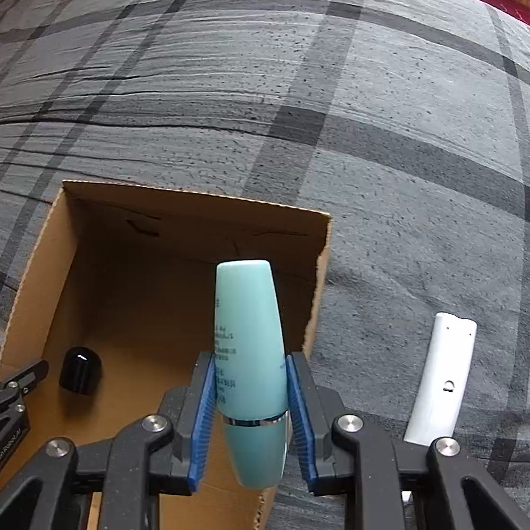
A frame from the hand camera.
If depth keying removed only the more distant of the teal bottle at (x=251, y=360) and the white remote at (x=442, y=381), would the white remote at (x=442, y=381) stay in the picture?
Answer: no
If this photo were flipped top to bottom, would the white remote at (x=442, y=381) appear to the right or left of the teal bottle at (x=251, y=360)?
Answer: right
Which way, left or right, should you tell someone standing behind the camera and facing the same way to turn so the white remote at (x=442, y=381) is straight ahead?
Answer: right
If this were one lens of a stereo pair, which would show the larger disparity between left and right images: the teal bottle at (x=251, y=360) or the white remote at (x=442, y=381)?
Answer: the teal bottle
